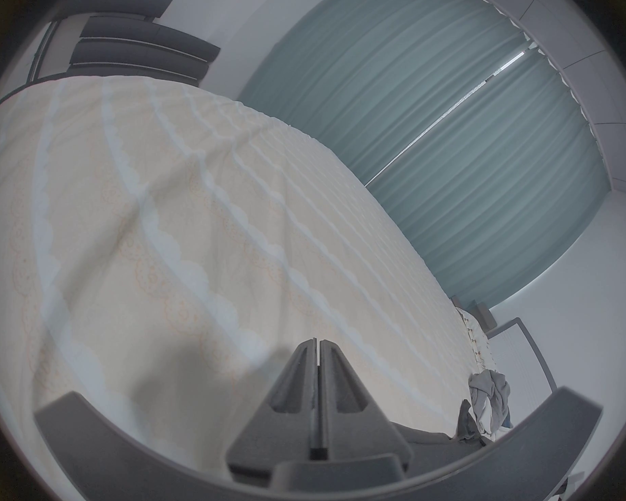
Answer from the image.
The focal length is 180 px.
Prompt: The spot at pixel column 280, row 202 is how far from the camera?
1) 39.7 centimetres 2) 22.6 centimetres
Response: 2)

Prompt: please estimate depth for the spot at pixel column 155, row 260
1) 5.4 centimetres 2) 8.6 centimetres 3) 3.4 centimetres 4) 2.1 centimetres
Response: 2)

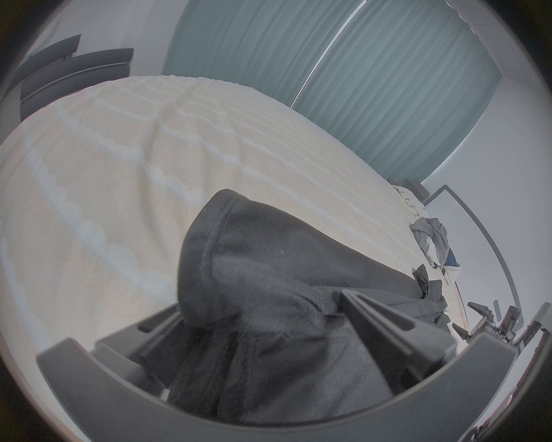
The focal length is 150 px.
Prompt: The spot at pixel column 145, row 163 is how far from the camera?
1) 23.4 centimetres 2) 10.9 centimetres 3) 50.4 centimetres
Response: 2)

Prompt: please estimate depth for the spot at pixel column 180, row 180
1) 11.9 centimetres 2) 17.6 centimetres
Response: 1)

